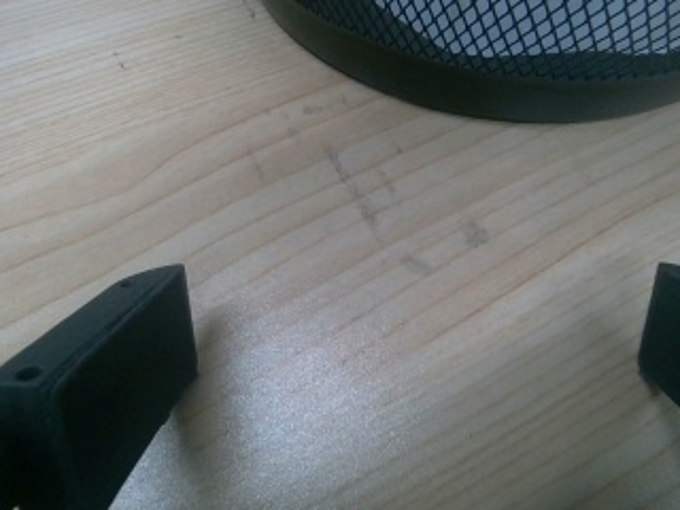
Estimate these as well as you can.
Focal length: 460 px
Quick check: how far is the point at (477, 162) from the point at (659, 173) (cm)? Digits only.
4.7
How far back from the lens is the point at (222, 128) (cm)? Digits only.
12.3
What's the distance from my viewpoint to the point at (92, 54) (cm)? Digits only.
13.4
Tell me which of the point at (270, 149) and the point at (576, 349) sits nearer to the lens.
point at (576, 349)
